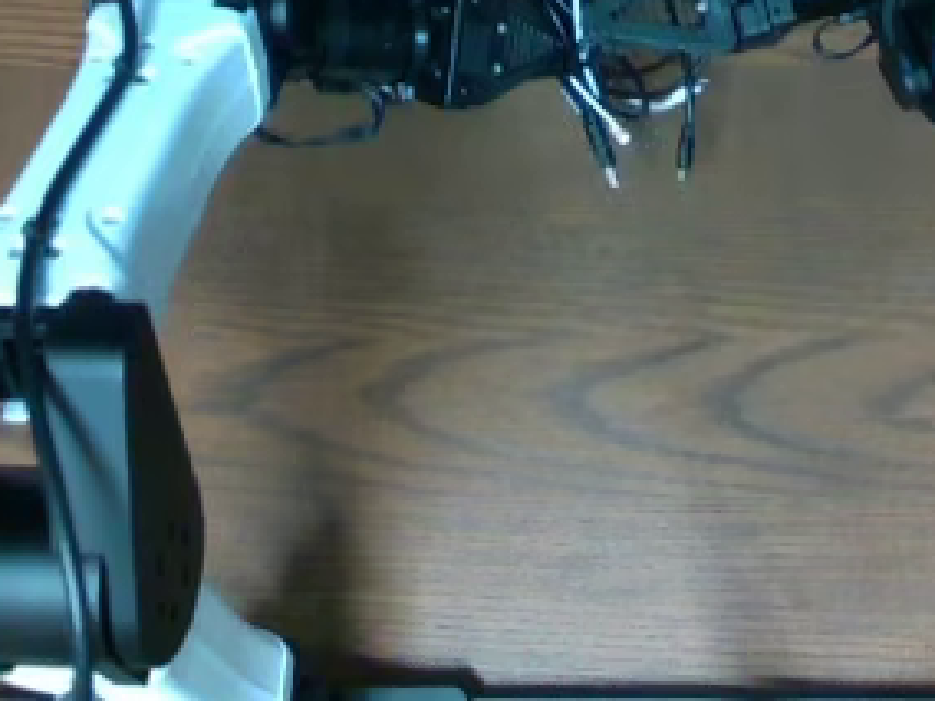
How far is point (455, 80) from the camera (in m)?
0.73
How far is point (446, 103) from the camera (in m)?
0.73
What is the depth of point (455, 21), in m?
0.72
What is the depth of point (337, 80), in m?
0.73
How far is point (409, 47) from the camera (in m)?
0.74
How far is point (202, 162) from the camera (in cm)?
56.7
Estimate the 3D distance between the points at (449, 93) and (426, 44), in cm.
3.1
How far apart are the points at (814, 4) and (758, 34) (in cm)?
4.7
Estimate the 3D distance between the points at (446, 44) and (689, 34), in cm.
12.7
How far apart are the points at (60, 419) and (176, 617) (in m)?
0.09
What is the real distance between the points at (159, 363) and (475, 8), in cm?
30.1
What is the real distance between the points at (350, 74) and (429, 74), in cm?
3.9
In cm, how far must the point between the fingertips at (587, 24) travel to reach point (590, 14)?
0.6
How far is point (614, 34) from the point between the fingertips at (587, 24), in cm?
1.6
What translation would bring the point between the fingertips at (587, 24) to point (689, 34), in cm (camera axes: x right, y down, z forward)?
5.3, 0.6, -1.5
